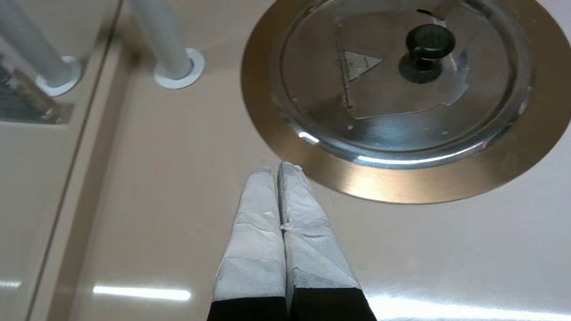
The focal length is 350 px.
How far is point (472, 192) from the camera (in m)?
0.28
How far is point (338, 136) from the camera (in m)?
0.32
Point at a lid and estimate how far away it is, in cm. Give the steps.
Position in the image: (399, 78)
Endpoints: (242, 85), (536, 85)
Apparent size = 536 − 242 = 294 px
Actual size ≈ 26.8 cm
Distance from the camera = focal length × actual size ÷ apparent size = 350 × 26.8 ÷ 294 = 31.9 cm
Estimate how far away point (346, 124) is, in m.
0.32
